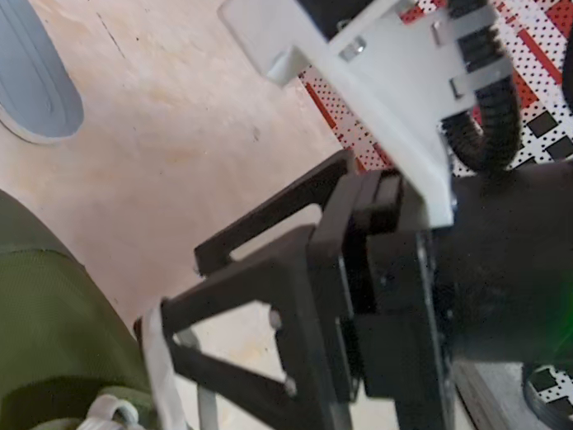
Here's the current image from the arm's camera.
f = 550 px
Q1. Estimate the distance from the camera to the spot at (436, 331). (Unit: centimetres)
A1. 16.9cm

Q2. Estimate the distance from the camera to the spot at (497, 207). (Unit: centimetres)
A2. 18.6cm

Q3. Estimate the distance from the camera to the spot at (44, 137). (Unit: centimetres)
A3. 28.2cm

